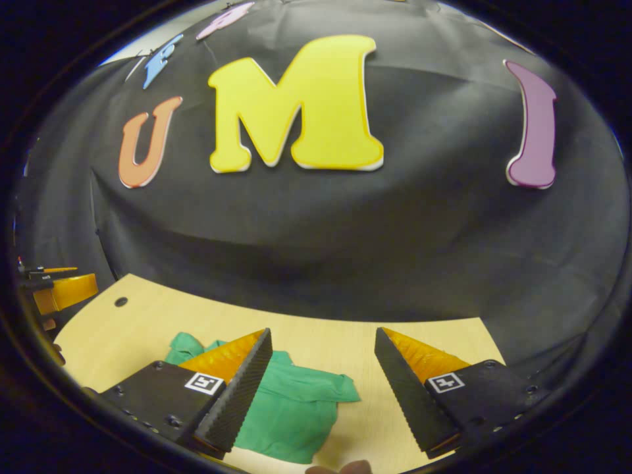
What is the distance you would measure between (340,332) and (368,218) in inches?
10.60

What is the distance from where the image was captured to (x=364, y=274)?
406mm

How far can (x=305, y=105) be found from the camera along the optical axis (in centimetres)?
28.6

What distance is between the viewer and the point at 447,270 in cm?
35.4

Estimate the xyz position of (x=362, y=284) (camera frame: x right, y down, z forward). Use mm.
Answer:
(96, 112, 418)

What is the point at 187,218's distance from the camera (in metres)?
0.445

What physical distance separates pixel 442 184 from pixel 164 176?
23.75 inches

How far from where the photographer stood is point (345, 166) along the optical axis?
0.317 m

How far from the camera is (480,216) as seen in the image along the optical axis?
28.7 centimetres

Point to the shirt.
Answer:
[294, 408]

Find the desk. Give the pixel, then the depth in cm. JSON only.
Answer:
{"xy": [162, 316], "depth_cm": 38.6}

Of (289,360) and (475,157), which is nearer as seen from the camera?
(475,157)

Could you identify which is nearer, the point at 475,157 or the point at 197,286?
the point at 475,157

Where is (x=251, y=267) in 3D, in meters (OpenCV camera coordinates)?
(-0.150, 0.079, 0.466)

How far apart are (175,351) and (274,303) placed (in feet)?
0.947

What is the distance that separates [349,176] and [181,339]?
0.487 m

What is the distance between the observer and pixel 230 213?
413 millimetres

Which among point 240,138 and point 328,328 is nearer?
point 240,138

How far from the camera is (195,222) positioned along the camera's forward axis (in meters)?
0.443
